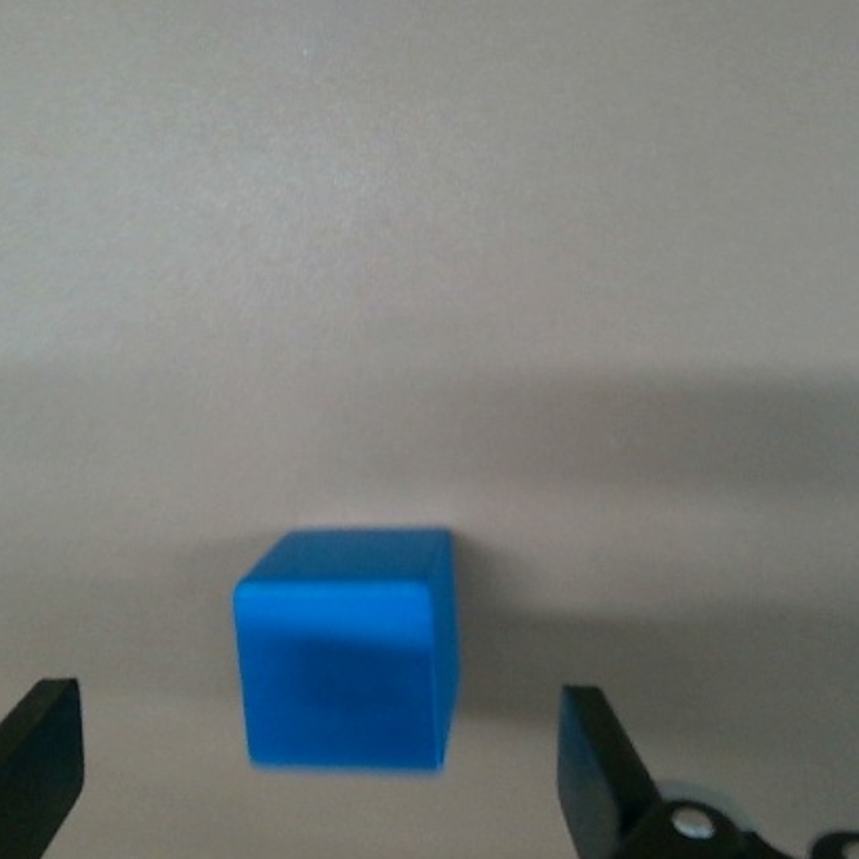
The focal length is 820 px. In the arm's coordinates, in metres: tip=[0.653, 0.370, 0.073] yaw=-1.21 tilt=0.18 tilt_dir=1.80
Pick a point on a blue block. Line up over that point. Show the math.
Blue block: at (343, 614)
Going straight down, the gripper lands at: (360, 645)
Gap right in the picture ≈ -0.004 m
Gap up in the picture ≈ 0.007 m
Picture right, in the arm's axes = (cos(yaw), sin(yaw)) = (cos(-1.21), sin(-1.21)) = (0.353, -0.936)
Picture up, in the arm's axes = (-sin(yaw), cos(yaw)) = (0.936, 0.353)
Move = gap right * picture right + gap up * picture up = -0.004 * (0.353, -0.936) + 0.007 * (0.936, 0.353) = (0.005, 0.006) m
New position = tip + move = (0.653, 0.370) + (0.005, 0.006) = (0.658, 0.376) m
Length of the move = sqrt(0.005^2 + 0.006^2) = 0.008 m
Lined up to begin with (within 0.02 m)? 0.008 < 0.02, so yes
